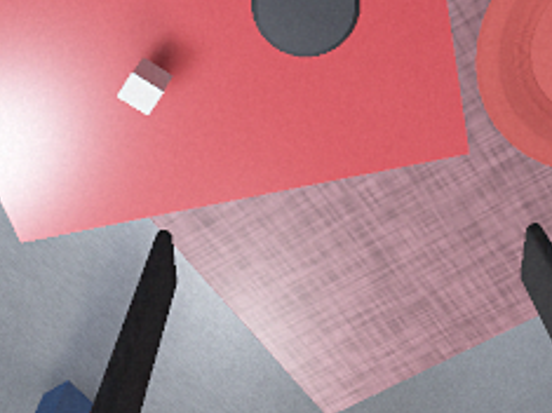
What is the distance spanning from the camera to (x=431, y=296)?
0.634 m

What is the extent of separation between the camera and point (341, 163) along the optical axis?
0.562m

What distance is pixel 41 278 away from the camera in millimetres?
1565

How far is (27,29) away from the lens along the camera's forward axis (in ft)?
1.678

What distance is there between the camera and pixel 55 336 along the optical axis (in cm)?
165.6

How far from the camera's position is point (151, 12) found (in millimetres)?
499

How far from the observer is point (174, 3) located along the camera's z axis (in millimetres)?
494
